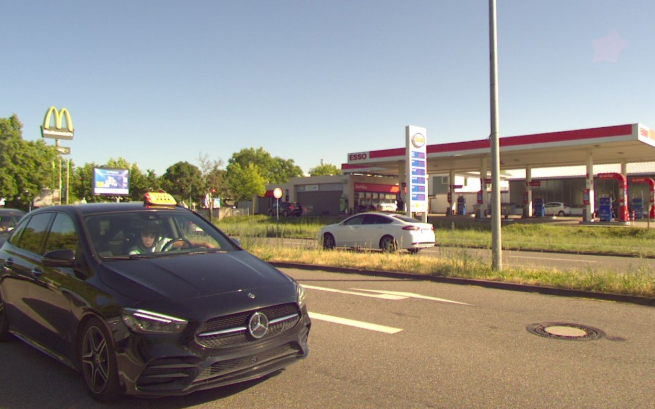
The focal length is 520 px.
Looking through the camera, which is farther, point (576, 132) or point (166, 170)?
point (166, 170)

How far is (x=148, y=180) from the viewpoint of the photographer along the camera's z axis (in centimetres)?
6967

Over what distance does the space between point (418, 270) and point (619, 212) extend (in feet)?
124

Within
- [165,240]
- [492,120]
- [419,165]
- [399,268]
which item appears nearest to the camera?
[165,240]

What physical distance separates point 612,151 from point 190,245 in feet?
124

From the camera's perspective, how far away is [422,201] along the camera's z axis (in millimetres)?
31866

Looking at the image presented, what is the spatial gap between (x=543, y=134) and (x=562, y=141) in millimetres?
1337

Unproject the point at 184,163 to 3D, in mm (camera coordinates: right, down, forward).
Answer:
(-19894, -5501, 73807)

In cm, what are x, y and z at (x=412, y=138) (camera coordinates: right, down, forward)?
(514, -381, 3097)

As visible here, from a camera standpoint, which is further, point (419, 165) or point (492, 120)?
point (419, 165)

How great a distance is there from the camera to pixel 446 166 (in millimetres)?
48077

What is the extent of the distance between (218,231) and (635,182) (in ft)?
143

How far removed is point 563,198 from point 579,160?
14205 mm

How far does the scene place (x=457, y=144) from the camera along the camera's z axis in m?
38.2

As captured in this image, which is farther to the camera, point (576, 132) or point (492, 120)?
point (576, 132)

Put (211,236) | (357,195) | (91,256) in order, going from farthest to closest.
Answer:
(357,195) > (211,236) > (91,256)

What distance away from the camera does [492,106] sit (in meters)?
9.66

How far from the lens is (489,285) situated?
9000 millimetres

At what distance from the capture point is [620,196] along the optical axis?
33543mm

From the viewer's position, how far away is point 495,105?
9.65m

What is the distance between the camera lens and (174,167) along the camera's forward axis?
74136 mm

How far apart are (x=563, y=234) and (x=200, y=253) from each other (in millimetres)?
28420

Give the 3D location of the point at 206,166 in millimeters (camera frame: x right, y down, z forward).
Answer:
(-10718, -3283, 46985)
